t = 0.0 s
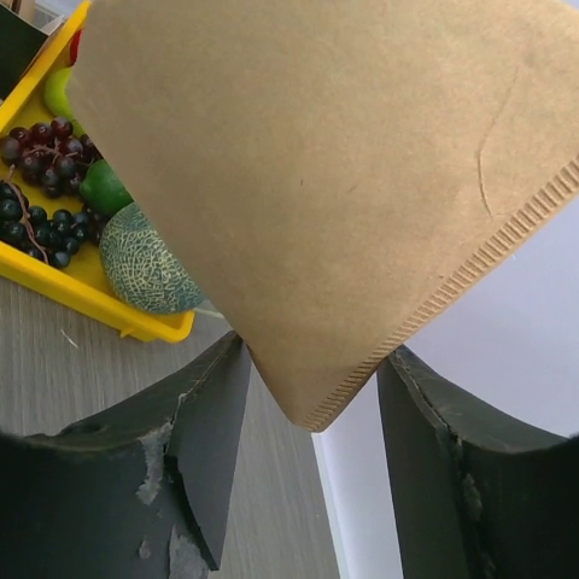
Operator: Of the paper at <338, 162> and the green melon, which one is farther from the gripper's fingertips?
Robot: The green melon.
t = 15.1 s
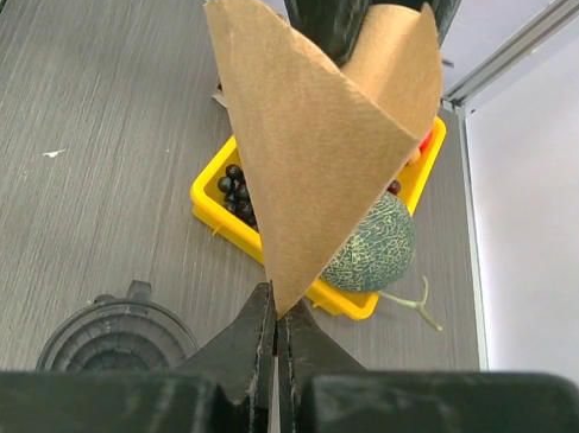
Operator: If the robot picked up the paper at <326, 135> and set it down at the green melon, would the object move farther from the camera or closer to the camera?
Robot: Farther.
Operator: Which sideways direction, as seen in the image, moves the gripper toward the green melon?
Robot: Right.
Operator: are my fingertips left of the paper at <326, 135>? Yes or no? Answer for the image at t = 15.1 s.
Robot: Yes.
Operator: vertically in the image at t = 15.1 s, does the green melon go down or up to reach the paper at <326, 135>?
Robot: Up.
